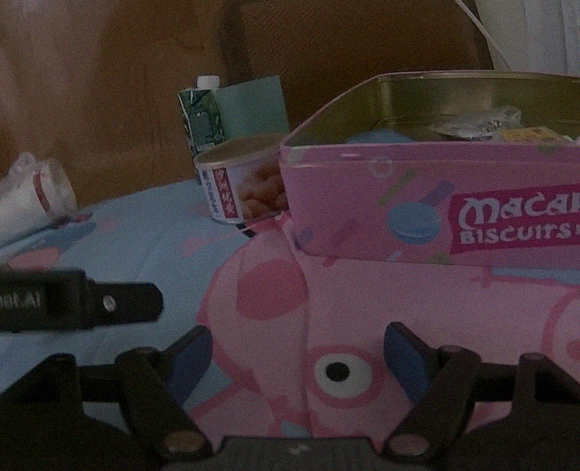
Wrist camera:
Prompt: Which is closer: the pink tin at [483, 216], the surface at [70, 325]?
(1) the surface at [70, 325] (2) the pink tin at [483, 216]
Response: (1)

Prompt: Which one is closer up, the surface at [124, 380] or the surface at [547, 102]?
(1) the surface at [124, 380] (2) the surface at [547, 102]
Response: (1)

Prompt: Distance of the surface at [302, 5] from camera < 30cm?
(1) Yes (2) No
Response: (2)

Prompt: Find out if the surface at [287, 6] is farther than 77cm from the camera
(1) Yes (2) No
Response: (2)

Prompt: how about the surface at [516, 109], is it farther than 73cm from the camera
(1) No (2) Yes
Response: (1)

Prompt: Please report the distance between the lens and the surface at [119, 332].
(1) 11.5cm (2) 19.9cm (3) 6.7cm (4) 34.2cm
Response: (2)

